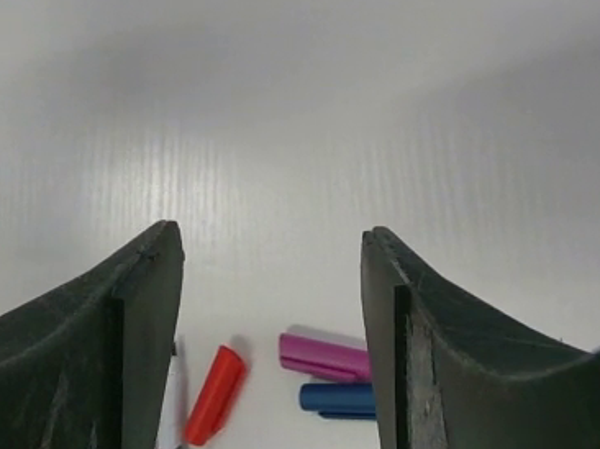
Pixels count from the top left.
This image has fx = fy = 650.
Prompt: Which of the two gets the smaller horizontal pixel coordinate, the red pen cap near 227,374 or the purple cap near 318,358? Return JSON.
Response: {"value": "the red pen cap"}

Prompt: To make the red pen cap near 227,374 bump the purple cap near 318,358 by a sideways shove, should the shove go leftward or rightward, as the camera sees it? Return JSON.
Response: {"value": "rightward"}

